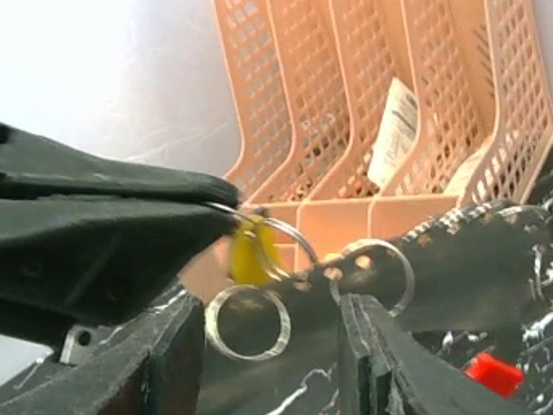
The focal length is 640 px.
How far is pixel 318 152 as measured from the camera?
0.756 metres

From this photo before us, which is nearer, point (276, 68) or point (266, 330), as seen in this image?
point (266, 330)

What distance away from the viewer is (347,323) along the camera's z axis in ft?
0.435

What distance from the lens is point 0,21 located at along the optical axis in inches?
27.84

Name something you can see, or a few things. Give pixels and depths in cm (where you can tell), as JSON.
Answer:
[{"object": "thin wire rings", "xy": [247, 322]}, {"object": "keyring", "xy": [253, 254]}, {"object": "peach organizer", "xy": [432, 52], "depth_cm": 65.0}]

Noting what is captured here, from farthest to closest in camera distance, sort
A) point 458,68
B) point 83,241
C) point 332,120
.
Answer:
point 332,120
point 458,68
point 83,241

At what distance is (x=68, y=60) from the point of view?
747 millimetres

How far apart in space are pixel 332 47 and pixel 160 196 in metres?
0.638

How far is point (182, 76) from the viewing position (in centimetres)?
81.3

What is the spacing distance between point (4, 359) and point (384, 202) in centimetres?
50.8

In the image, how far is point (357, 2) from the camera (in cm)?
69.3

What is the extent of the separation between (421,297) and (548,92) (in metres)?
0.565

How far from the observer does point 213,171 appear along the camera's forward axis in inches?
33.82

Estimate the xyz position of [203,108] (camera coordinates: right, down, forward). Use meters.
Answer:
(-0.094, -0.127, 0.835)

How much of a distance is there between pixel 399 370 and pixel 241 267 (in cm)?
10.2

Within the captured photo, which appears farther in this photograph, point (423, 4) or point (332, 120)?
point (332, 120)

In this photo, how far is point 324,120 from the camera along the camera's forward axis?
76.5cm

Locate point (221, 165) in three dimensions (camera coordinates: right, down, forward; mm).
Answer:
(-73, -56, 861)
